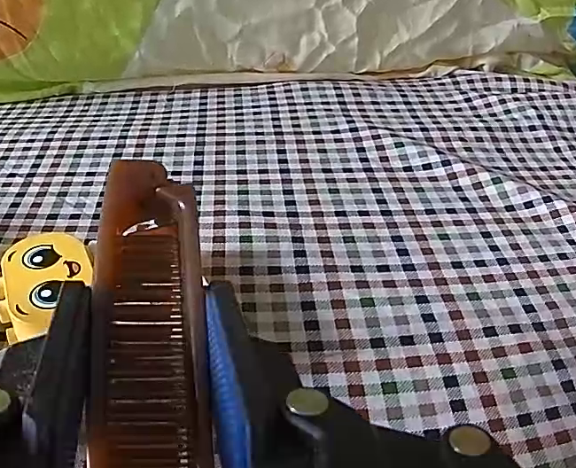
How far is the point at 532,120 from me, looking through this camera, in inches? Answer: 15.8
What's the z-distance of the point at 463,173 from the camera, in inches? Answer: 13.6
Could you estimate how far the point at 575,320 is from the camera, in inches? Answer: 9.5
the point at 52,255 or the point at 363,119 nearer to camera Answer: point at 52,255
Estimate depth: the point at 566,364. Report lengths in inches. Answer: 8.6
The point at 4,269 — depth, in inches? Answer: 8.1
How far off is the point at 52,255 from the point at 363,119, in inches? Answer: 10.4
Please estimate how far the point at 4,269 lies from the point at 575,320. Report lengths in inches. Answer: 10.4
